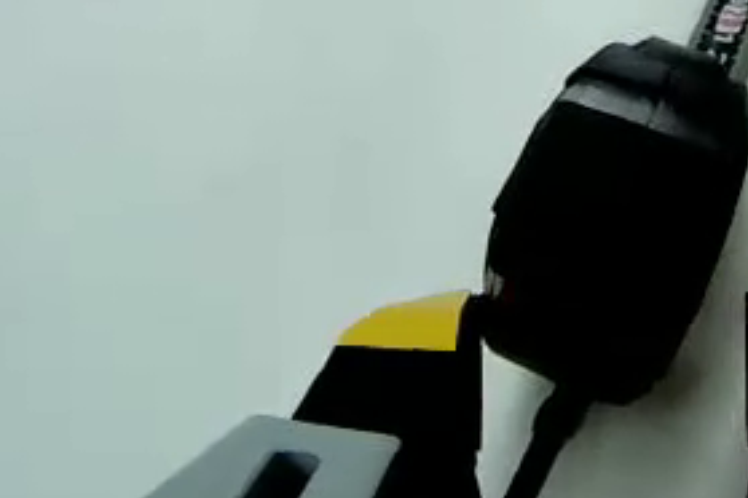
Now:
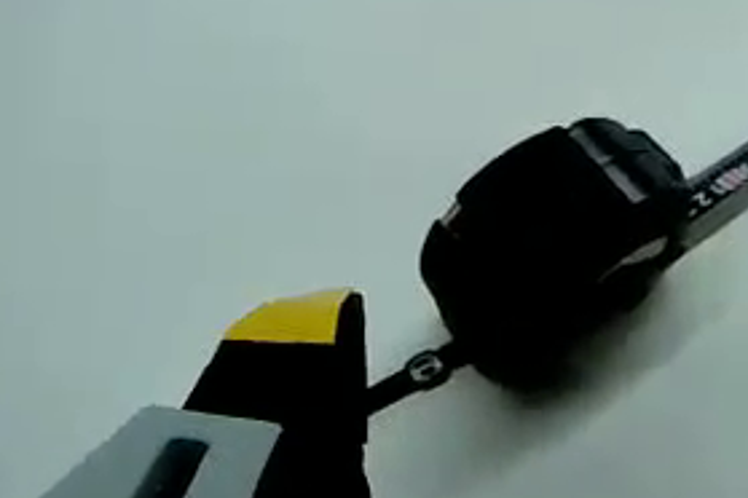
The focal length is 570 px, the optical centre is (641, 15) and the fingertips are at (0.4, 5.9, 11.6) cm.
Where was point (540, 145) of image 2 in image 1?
[559, 137]
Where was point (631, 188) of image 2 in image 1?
[694, 130]
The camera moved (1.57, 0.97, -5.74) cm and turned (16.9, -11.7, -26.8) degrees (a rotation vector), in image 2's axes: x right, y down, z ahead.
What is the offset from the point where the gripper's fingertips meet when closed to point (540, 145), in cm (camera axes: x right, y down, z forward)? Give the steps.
In image 1: (559, 137)
Lens distortion: small
Corrected for the turn = (559, 137) rotated by (-16.9, 11.7, 26.8) degrees = (579, 291)
Shift in y = 291 − 145 = 146 px
Pixels from centre = 291 − 15 = 276 px
Depth = (focal length × move down − pixels from centre × move ahead) / shift = (570 × 0.97 − 276 × (-5.74)) / 146 = (552.9 − (-1584.24)) / 146 = 2137.14 / 146 = 14.6 cm
Right of the camera = (x − centre x) × depth / focal length = (540 − 641) × 14.6 / 570 = -2.6 cm
Down from the camera = (y − centre y) × depth / focal length = (145 − 15) × 14.6 / 570 = 3.3 cm
From the fingertips = (right, down, depth) − fingertips = (-2.6, 3.3, 14.6) − (0.4, 5.9, 11.6) = (-3.0, -2.6, 3.0) cm
Between the fingers? no
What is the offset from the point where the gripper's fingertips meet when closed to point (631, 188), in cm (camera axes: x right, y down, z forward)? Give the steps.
In image 1: (694, 130)
Lens distortion: small
Corrected for the turn = (694, 130) rotated by (-16.9, 11.7, 26.8) degrees = (715, 367)
Shift in y = 367 − 188 = 179 px
Pixels from centre = 367 − 15 = 352 px
Depth = (focal length × move down − pixels from centre × move ahead) / shift = (570 × 0.97 − 352 × (-5.74)) / 179 = (552.9 − (-2020.48)) / 179 = 2573.38 / 179 = 14.4 cm
Right of the camera = (x − centre x) × depth / focal length = (631 − 641) × 14.4 / 570 = -0.3 cm
Down from the camera = (y − centre y) × depth / focal length = (188 − 15) × 14.4 / 570 = 4.4 cm
From the fingertips = (right, down, depth) − fingertips = (-0.3, 4.4, 14.4) − (0.4, 5.9, 11.6) = (-0.7, -1.5, 2.8) cm
Between the fingers? no
